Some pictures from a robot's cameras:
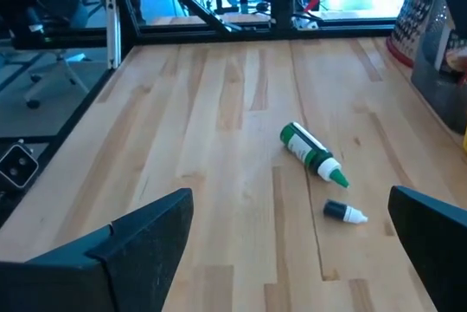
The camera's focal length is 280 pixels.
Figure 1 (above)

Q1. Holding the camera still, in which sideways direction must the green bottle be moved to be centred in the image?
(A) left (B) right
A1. A

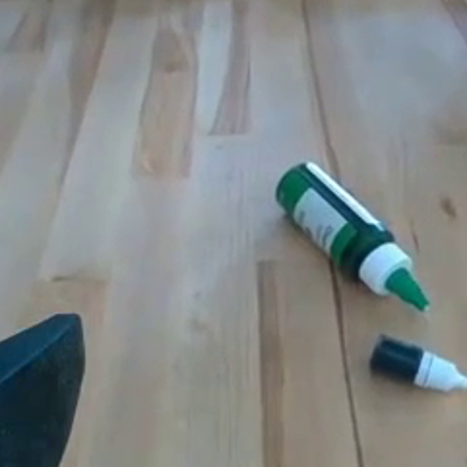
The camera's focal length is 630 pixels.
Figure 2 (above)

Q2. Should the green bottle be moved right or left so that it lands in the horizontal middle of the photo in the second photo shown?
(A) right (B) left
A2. B

